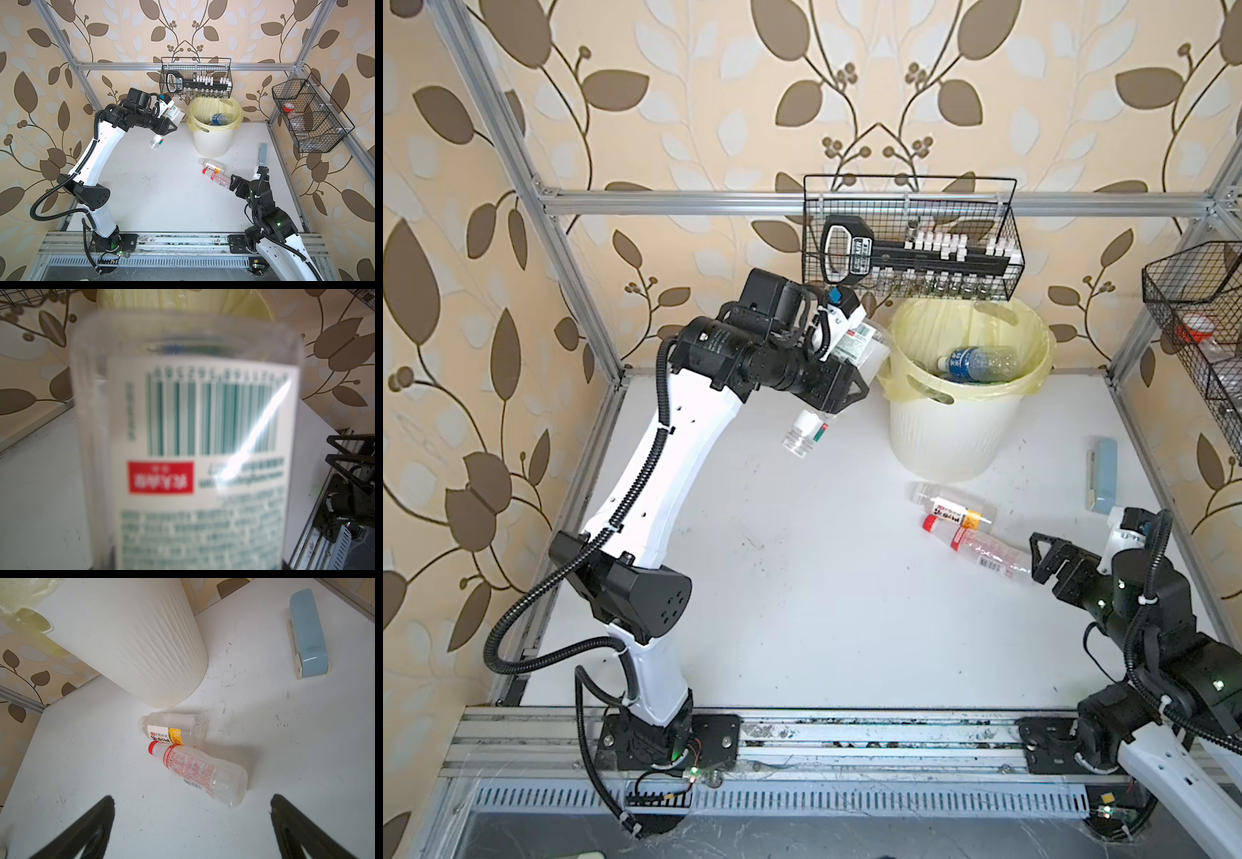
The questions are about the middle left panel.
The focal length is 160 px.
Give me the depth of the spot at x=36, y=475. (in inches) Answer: Approx. 15in
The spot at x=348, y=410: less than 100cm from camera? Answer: Yes
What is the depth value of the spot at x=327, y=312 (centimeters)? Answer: Approx. 46cm
